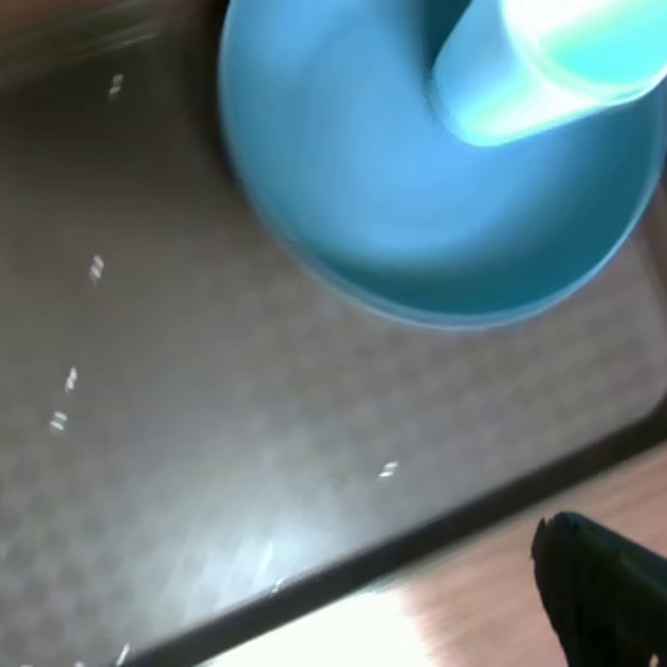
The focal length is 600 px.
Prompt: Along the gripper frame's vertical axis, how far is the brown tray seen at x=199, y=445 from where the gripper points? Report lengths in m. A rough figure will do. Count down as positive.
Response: 0.10

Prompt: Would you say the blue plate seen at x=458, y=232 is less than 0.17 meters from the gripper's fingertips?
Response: No

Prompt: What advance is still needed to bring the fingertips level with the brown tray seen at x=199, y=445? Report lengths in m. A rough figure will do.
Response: 0.16

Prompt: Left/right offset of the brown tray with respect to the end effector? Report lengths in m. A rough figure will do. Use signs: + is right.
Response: -0.02

